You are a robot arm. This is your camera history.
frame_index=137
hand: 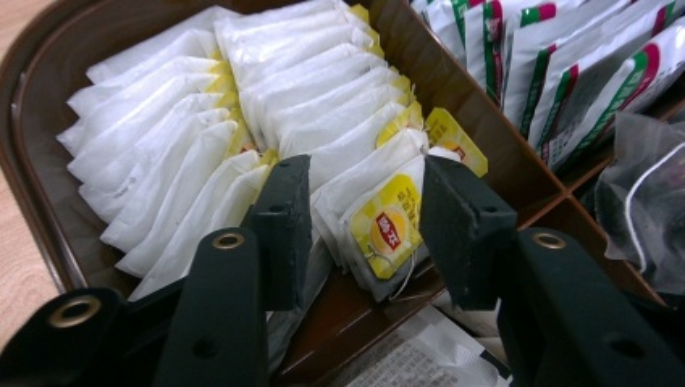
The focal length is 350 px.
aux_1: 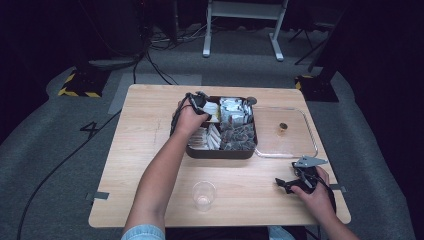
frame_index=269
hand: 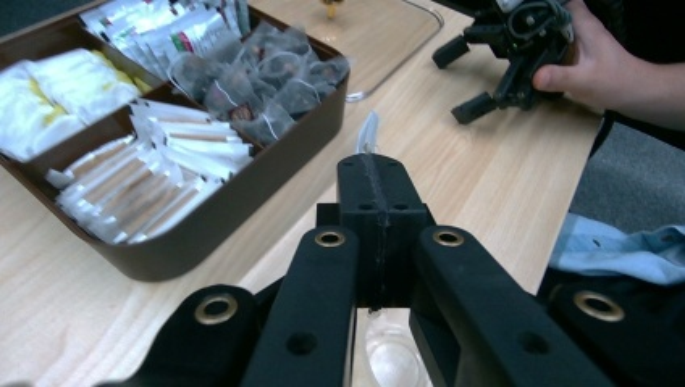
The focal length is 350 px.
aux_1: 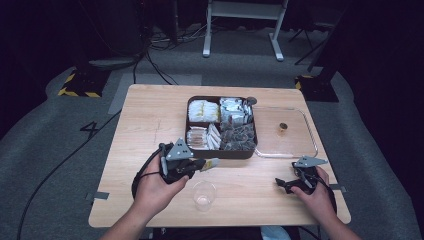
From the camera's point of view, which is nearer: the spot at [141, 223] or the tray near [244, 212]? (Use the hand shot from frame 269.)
the spot at [141, 223]
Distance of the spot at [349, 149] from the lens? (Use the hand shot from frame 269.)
34.6 cm
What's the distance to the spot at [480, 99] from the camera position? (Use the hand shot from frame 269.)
34.9 cm
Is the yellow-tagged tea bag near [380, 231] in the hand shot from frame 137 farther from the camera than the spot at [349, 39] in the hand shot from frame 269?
no
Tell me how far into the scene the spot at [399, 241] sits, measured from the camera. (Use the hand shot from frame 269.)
9.0 cm
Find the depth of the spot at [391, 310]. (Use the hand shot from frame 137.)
11.5 cm
